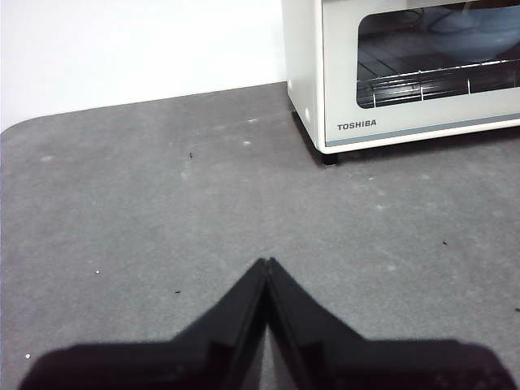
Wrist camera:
Is the bowl at (479, 38) still farther away than 20 inches along the line the tool tip is pointing? Yes or no?
no
What's the left-right and up-down distance between where the gripper is pointing and the bowl at (479, 38), in inches?
right: 8.0 inches; up: 3.5 inches
